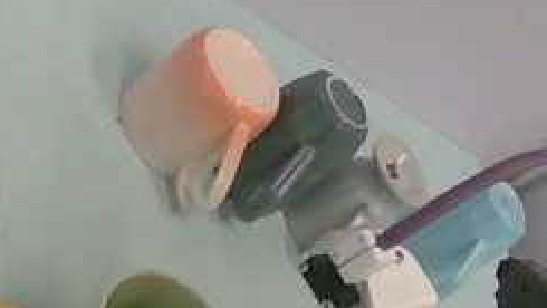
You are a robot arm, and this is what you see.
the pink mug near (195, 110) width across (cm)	11.4
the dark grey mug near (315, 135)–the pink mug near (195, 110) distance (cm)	9.6
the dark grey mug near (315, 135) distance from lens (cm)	64.2
